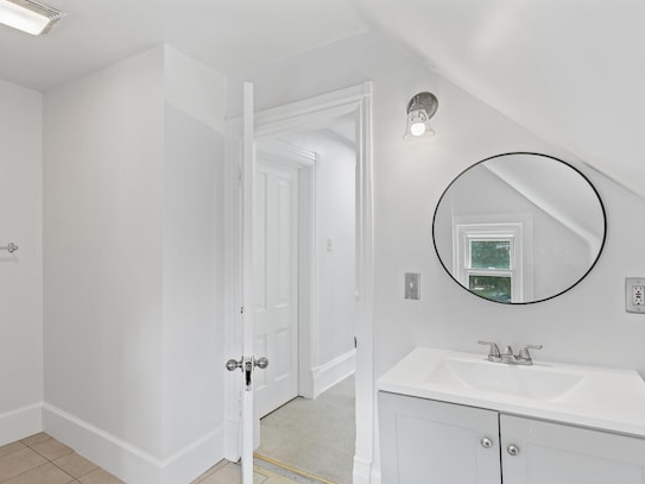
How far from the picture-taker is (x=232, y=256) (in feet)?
7.98

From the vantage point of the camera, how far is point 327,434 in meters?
2.66

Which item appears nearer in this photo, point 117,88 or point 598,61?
point 598,61

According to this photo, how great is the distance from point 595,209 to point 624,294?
332 mm

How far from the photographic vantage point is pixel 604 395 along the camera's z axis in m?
1.21

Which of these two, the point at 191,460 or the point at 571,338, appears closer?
the point at 571,338

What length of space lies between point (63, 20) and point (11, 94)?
1165mm

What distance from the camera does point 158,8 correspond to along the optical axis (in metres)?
1.80

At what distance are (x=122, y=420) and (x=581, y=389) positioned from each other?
2344 mm

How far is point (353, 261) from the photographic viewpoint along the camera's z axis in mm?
4027

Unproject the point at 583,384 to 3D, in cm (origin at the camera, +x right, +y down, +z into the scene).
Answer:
(92, 50, 133)

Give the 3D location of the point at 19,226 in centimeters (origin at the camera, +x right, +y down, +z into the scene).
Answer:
(-212, -11, 270)

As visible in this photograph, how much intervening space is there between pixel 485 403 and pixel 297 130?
5.55 feet

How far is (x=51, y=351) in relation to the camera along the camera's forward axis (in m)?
2.73

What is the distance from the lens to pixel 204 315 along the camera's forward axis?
7.71 feet

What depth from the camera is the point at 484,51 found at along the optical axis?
0.84 metres

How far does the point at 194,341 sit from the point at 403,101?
5.83ft

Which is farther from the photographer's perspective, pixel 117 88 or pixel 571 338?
pixel 117 88

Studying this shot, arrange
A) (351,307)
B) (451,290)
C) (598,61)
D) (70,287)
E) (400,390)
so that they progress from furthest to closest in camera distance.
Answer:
(351,307), (70,287), (451,290), (400,390), (598,61)

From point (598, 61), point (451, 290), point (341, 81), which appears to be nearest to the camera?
point (598, 61)

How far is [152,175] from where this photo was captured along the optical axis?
2.16 meters

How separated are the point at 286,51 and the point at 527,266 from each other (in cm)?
170

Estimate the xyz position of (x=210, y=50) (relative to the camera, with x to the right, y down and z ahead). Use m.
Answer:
(-0.63, -1.08, 2.18)
